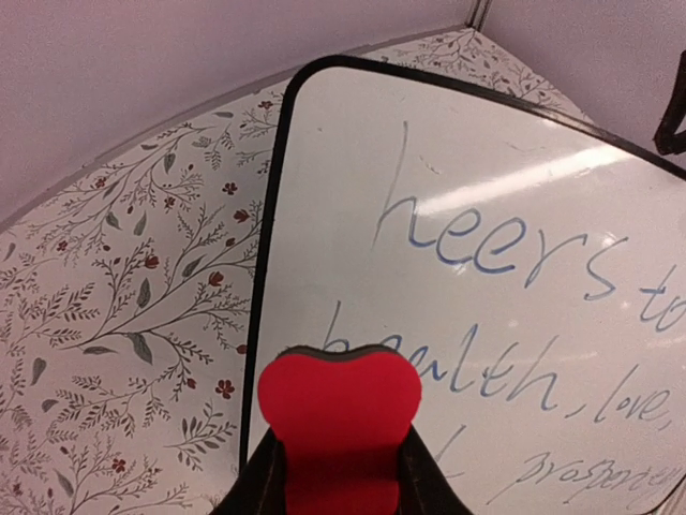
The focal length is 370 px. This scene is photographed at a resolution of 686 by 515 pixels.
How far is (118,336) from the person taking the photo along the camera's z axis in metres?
0.301

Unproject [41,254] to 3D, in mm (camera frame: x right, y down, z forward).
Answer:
(-349, 3, 329)

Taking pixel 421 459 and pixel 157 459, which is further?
pixel 157 459

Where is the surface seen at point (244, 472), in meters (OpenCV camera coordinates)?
(-0.021, 0.049, 0.069)

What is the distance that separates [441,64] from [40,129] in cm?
59.9

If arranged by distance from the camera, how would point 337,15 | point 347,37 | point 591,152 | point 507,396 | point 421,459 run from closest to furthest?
point 421,459, point 591,152, point 507,396, point 337,15, point 347,37

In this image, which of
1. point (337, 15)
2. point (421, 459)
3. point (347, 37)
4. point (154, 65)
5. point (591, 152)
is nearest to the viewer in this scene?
point (421, 459)

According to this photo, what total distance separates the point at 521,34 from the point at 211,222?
69.7cm

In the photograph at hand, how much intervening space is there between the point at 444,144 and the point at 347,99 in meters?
0.048

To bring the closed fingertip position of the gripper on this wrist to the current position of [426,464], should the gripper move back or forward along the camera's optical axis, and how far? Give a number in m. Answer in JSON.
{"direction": "back", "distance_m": 0.022}

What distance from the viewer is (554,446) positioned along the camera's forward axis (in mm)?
194

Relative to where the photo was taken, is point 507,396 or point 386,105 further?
point 507,396

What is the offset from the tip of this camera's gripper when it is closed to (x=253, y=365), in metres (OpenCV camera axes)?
(-0.050, 0.013, 0.107)

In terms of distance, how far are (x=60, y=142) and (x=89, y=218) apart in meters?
0.117

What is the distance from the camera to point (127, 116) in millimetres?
400

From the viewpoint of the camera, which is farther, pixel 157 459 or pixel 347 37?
pixel 347 37

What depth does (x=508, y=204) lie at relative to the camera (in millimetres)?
160

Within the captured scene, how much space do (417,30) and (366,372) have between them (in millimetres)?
704

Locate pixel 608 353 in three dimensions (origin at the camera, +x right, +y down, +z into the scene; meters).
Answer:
(0.161, 0.061, 0.173)

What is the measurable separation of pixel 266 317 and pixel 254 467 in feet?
0.398

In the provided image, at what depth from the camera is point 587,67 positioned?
51.7 centimetres

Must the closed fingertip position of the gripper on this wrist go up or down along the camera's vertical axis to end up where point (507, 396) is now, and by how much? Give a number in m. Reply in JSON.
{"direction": "down", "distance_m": 0.032}

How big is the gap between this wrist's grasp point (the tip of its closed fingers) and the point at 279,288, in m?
0.102

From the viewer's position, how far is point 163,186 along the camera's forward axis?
0.383 m

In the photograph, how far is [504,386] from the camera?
18.5 cm

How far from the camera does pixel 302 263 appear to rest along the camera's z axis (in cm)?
17.9

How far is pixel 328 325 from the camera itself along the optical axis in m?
0.187
